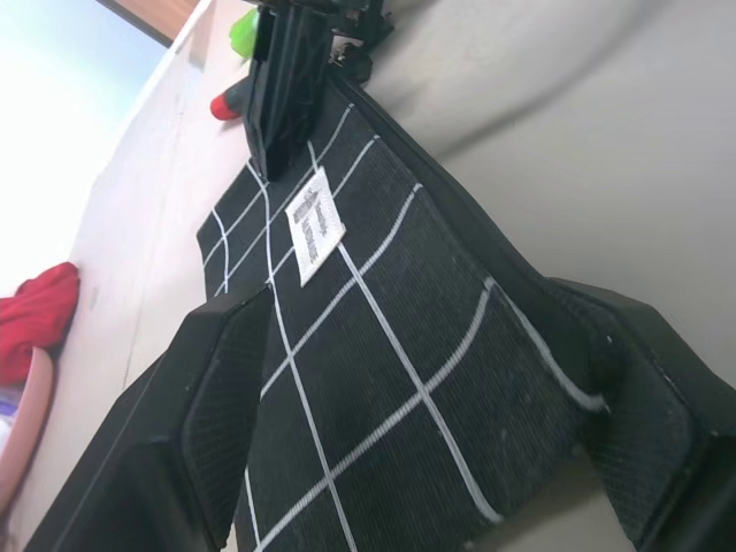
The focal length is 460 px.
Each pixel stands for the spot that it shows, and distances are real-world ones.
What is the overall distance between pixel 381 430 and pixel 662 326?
66 mm

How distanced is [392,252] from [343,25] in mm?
125

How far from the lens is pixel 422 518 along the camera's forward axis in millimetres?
94

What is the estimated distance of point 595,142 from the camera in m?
0.12

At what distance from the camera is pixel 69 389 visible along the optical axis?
0.40 m

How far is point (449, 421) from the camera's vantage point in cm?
9.6

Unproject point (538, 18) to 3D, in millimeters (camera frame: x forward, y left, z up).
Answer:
(145, -54, 82)

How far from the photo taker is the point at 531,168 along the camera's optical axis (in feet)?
0.41

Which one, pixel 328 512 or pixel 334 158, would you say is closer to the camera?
pixel 328 512

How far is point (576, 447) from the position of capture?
0.261 ft

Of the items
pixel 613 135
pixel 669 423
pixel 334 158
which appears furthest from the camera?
pixel 334 158

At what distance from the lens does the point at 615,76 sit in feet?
0.39

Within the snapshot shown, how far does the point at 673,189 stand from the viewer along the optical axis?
0.10m

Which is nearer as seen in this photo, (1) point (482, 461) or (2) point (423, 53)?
(1) point (482, 461)

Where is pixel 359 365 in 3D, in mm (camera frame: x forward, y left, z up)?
(126, 3, -24)

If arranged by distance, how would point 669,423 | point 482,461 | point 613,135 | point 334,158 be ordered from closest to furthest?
point 669,423
point 482,461
point 613,135
point 334,158

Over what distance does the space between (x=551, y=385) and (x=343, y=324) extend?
0.227 feet

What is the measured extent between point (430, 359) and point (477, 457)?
0.081 feet

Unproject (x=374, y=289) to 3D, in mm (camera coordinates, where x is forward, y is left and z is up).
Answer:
(130, -1, -4)

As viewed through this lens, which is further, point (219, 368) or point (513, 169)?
point (513, 169)

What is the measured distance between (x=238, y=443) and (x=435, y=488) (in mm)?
43

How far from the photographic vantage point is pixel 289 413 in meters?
0.14

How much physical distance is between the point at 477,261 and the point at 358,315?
1.68 inches
